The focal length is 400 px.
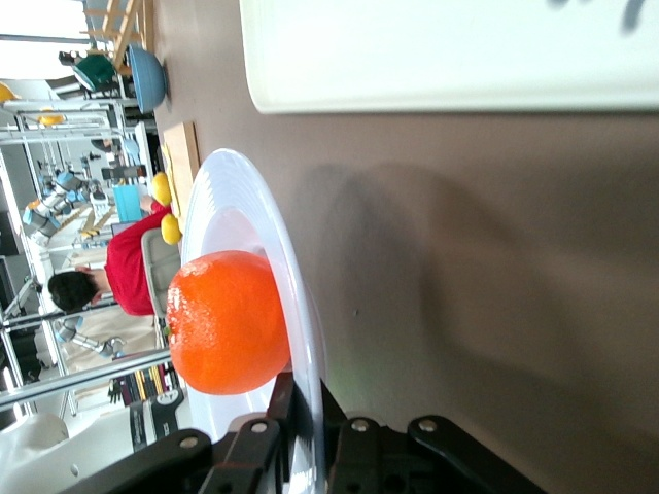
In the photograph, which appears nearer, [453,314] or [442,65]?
[442,65]

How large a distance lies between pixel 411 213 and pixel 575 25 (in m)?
0.101

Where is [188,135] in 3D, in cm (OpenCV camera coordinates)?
(-23.7, -18.8, 65.9)

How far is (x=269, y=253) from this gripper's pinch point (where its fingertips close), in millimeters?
60

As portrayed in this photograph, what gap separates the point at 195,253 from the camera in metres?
0.261

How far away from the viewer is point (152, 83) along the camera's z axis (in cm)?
81.8

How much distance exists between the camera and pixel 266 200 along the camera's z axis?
0.158 m

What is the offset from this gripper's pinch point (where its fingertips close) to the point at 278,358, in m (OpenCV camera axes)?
(-0.013, -0.010, 0.017)

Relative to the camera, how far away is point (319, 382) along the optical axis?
134 millimetres

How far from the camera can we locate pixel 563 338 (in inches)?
5.37

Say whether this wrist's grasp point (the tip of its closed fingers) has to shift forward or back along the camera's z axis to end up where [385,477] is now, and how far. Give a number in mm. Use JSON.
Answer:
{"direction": "back", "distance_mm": 61}

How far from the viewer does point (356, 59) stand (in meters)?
0.209

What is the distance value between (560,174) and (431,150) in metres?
0.061

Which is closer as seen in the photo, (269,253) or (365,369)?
(269,253)

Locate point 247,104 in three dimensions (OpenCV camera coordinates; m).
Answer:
(-0.083, -0.142, 0.391)

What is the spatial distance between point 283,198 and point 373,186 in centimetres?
14.3

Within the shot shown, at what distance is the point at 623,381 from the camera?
121 millimetres

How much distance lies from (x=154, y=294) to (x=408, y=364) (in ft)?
5.905

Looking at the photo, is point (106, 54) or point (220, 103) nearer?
point (220, 103)

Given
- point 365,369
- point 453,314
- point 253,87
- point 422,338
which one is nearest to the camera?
point 453,314

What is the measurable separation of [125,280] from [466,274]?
74.70 inches

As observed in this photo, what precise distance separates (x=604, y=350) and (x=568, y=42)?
0.309 feet

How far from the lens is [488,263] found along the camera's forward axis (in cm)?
16.0

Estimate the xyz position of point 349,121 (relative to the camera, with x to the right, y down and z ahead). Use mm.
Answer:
(10, -74, 233)

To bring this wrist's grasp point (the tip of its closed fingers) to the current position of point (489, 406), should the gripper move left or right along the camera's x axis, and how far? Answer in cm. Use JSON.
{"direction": "right", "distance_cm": 8.0}

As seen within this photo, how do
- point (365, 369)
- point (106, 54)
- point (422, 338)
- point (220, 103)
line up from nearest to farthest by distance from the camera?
point (422, 338) → point (365, 369) → point (220, 103) → point (106, 54)

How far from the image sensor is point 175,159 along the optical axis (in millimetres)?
813
